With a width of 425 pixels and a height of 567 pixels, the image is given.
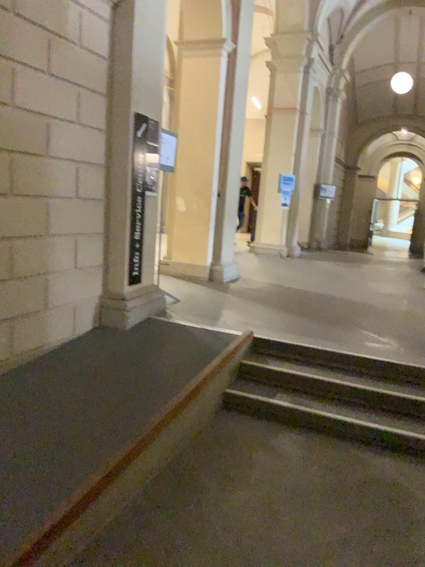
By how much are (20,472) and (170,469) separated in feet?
2.73

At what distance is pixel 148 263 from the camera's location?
15.1 feet

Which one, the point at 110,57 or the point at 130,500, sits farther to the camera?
the point at 110,57

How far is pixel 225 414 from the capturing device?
11.5 feet

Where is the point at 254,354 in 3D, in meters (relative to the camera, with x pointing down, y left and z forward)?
(0.62, -0.35, 4.00)

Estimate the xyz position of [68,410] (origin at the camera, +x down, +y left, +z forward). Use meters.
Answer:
(0.76, 0.86, 2.81)

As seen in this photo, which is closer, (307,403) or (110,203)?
(307,403)

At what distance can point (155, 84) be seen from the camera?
417 centimetres

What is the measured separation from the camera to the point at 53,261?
3.56 meters

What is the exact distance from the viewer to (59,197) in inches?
139

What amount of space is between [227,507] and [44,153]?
2577 mm

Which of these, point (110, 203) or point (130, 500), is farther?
point (110, 203)

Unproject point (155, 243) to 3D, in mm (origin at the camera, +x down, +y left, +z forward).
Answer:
(-376, 577, 4652)

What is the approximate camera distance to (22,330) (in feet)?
11.0

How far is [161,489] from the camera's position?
252 cm

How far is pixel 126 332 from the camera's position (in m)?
4.08

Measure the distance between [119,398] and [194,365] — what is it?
2.20ft

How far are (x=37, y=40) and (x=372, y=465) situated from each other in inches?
137

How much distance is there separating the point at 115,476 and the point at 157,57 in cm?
343

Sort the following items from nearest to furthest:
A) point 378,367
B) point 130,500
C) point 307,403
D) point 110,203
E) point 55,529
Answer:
1. point 55,529
2. point 130,500
3. point 307,403
4. point 378,367
5. point 110,203

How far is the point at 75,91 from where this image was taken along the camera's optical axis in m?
3.54

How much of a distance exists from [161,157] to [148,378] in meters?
2.17

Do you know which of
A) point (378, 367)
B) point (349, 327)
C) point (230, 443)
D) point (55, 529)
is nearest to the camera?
point (55, 529)
